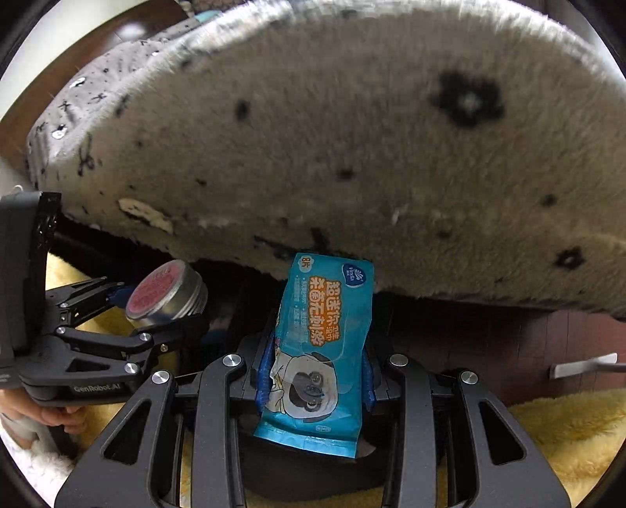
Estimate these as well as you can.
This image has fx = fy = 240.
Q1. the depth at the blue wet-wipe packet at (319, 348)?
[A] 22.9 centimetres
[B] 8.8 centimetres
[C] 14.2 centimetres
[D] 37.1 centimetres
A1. [B]

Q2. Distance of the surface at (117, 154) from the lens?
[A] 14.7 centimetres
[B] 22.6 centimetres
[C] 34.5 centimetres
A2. [A]

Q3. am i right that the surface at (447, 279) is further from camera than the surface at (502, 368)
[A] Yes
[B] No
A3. [B]

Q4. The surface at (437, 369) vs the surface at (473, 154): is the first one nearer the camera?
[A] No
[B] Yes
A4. [A]

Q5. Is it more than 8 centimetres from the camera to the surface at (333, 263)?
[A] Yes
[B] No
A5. [A]

